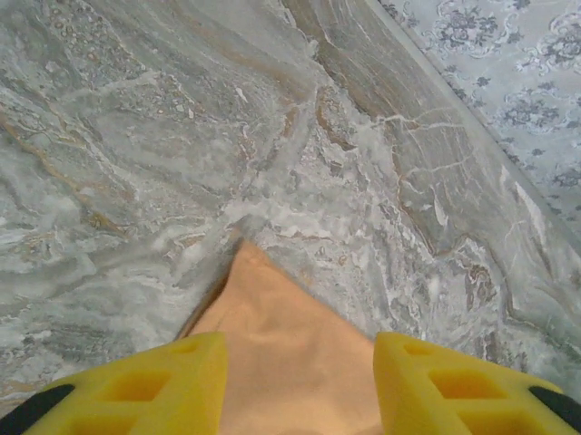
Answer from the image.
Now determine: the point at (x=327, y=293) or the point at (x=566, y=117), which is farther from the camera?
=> point at (x=566, y=117)
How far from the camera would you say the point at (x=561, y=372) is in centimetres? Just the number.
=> 44.4
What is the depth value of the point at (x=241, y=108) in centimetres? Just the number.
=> 24.4
